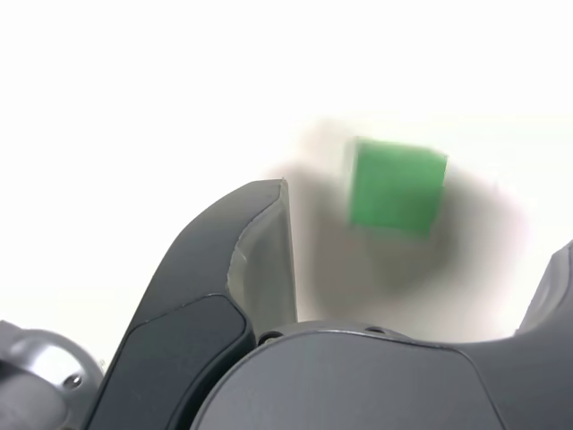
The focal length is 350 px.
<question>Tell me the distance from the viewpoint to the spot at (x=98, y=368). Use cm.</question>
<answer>29.8 cm.</answer>
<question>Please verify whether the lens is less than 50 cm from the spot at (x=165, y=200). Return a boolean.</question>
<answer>True</answer>
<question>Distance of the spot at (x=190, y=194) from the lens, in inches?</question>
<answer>9.1 in.</answer>
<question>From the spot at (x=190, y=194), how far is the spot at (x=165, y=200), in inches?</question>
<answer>0.7 in.</answer>
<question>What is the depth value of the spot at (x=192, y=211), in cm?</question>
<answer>23.4 cm.</answer>
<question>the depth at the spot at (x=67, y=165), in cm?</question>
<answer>23.9 cm.</answer>
